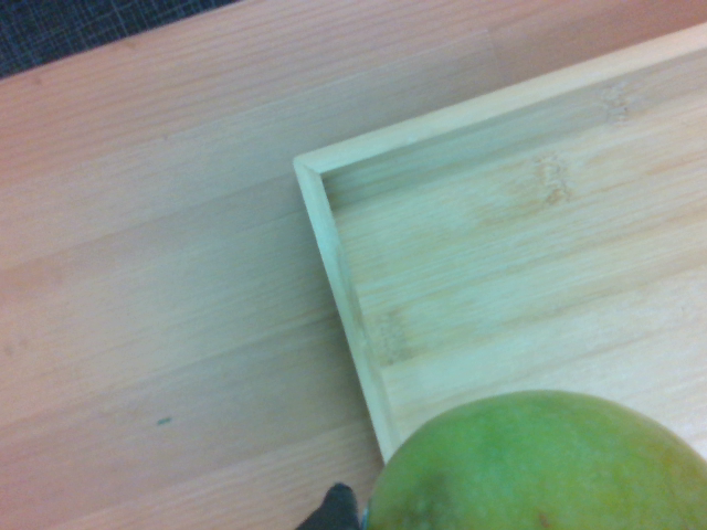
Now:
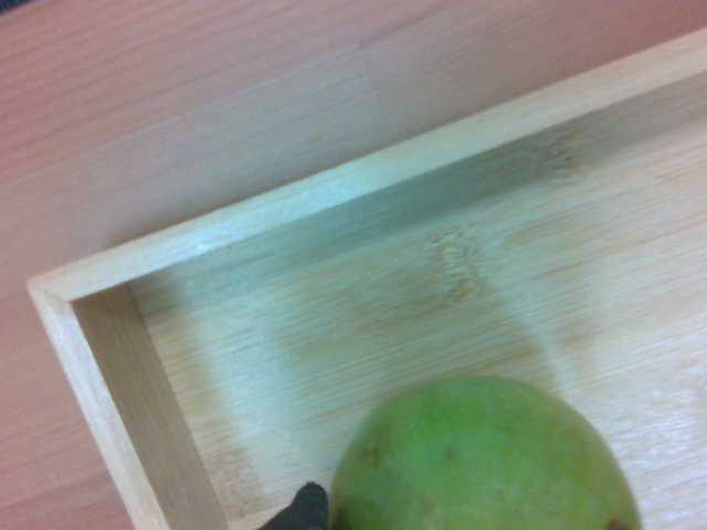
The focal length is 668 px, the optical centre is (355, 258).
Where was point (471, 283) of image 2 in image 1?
[561, 192]
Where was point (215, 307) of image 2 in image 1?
[382, 205]
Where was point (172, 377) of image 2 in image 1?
[347, 255]
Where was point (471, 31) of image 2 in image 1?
[562, 23]
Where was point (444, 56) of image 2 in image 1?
[545, 38]
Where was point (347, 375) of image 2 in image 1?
[472, 257]
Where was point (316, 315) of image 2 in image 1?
[452, 212]
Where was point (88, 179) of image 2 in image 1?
[298, 112]
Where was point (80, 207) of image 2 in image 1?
[290, 131]
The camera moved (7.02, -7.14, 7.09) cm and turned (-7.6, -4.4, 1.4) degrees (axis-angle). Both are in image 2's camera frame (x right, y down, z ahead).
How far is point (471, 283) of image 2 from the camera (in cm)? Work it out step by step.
In image 1: (561, 192)
Lens distortion: small
Corrected for the turn = (561, 192) rotated by (7.6, 4.4, -1.4) degrees = (621, 92)
Parallax in y = 92 - 283 = -191 px
Pixels from centre = 92 - 258 = -166 px
Depth = (focal length · move down - pixels from centre · move ahead) / parallax = (668 · (-7.14) - (-166) · 7.09) / (-191) = (-4769.52 - (-1176.94)) / (-191) = -3592.58 / (-191) = 18.8 cm
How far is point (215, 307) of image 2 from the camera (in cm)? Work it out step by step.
In image 1: (382, 205)
Lens distortion: small
Corrected for the turn = (382, 205) rotated by (7.6, 4.4, -1.4) degrees = (432, 112)
Parallax in x = 432 - 215 = 217 px
Pixels from centre = 432 - 355 = 77 px
Depth = (focal length · move right - pixels from centre · move ahead) / parallax = (668 · 7.02 - 77 · 7.09) / 217 = (4689.36 - 545.93) / 217 = 4143.43 / 217 = 19.1 cm
